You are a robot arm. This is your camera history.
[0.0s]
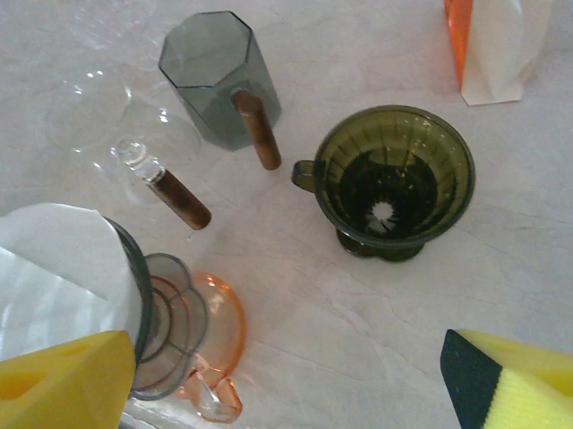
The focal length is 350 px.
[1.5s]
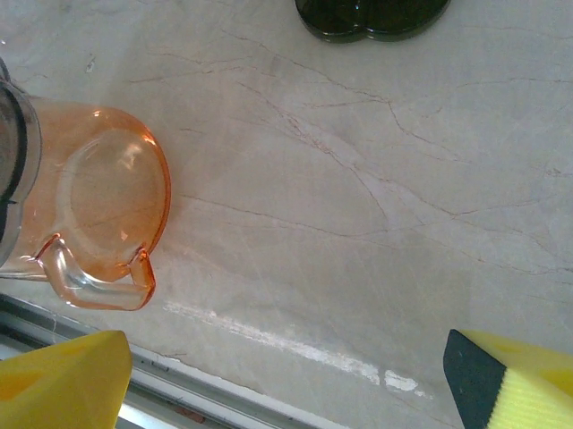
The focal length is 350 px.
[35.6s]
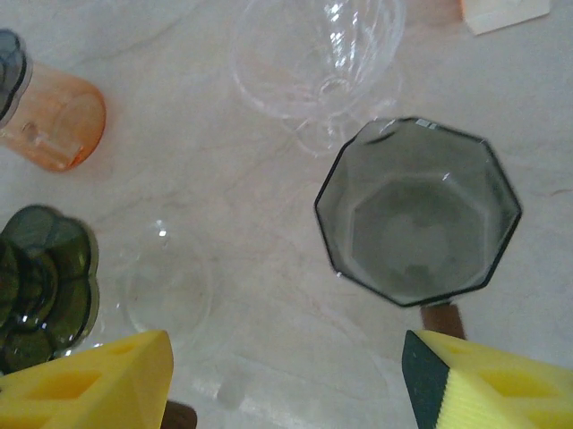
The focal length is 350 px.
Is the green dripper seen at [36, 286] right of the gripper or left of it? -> Left
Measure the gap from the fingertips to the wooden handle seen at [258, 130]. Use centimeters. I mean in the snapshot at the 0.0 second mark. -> 21 cm
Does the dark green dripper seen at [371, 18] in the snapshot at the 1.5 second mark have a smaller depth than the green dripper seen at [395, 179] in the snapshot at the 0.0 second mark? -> Yes
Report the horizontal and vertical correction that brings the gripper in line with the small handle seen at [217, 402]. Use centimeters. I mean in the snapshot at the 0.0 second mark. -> 4 cm to the left, 14 cm down
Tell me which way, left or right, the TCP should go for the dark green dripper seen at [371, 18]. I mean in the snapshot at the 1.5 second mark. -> Right
